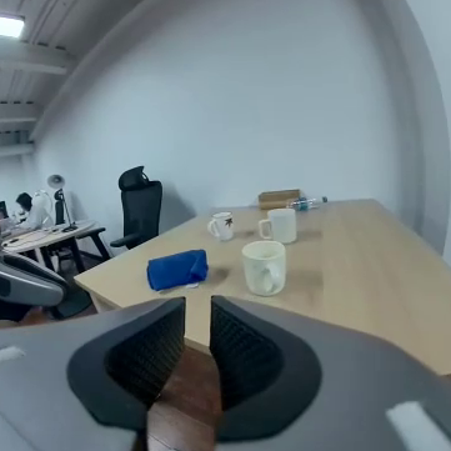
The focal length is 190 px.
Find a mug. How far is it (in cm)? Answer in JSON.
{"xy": [262, 265], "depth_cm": 33.2}
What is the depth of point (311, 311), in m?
0.273
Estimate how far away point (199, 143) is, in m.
1.280
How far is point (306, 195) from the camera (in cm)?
101.3
